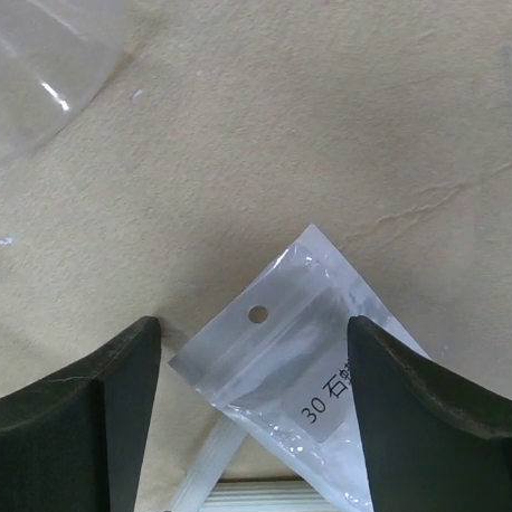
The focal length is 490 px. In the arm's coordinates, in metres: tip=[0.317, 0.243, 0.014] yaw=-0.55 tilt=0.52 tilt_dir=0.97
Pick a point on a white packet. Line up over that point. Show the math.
White packet: at (264, 360)
Spot straight below the gripper: (253, 325)
Error right in the image ≈ 0.004 m
Error up in the image ≈ -0.010 m
Image right, in the arm's axes = (cos(yaw), sin(yaw)) = (cos(-0.55), sin(-0.55)) = (0.853, -0.523)
Image up, in the arm's axes = (-sin(yaw), cos(yaw)) = (0.523, 0.853)
Move = error right · image right + error up · image up = 0.004 · (0.853, -0.523) + (-0.010) · (0.523, 0.853) = (-0.002, -0.011) m
Target = tip + move = (0.317, 0.243) + (-0.002, -0.011) = (0.315, 0.232) m
Distance to move = √((-0.002)² + (-0.011)²) = 0.011 m
Already lined up (within 0.02 m)? 0.011 < 0.02, so yes
